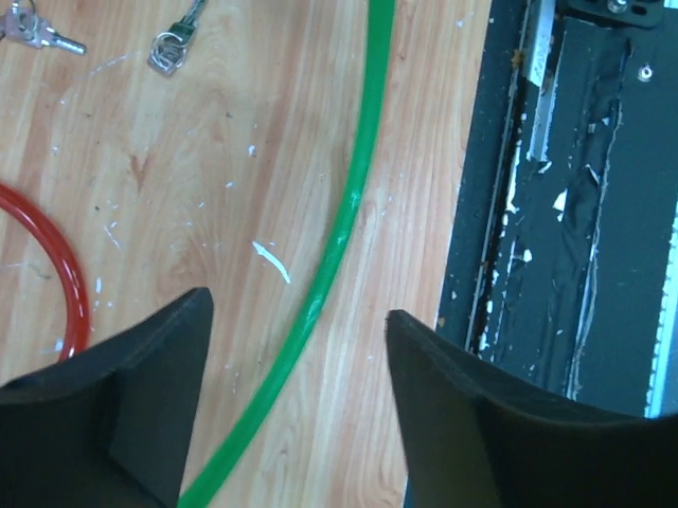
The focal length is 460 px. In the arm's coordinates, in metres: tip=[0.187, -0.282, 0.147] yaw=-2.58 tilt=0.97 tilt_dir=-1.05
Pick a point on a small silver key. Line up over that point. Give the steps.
Small silver key: pixel (19, 25)
Where the gripper would land: (282, 308)
Offset right in the picture ≈ -0.165 m
Offset up in the picture ≈ 0.169 m
Picture right, in the arm's axes = (cos(yaw), sin(yaw)) = (cos(-2.58), sin(-2.58)) = (-0.846, -0.533)
Picture up, in the arm's axes = (-sin(yaw), cos(yaw)) = (0.533, -0.846)
Move = offset right · picture right + offset up · picture up = -0.165 · (-0.846, -0.533) + 0.169 · (0.533, -0.846) = (0.230, -0.055) m
New position = tip + move = (0.187, -0.282) + (0.230, -0.055) = (0.417, -0.337) m
Length of the move = √(0.230² + (-0.055)²) = 0.236 m
Lined up to begin with (within 0.02 m)? 0.236 ≥ 0.02, so no
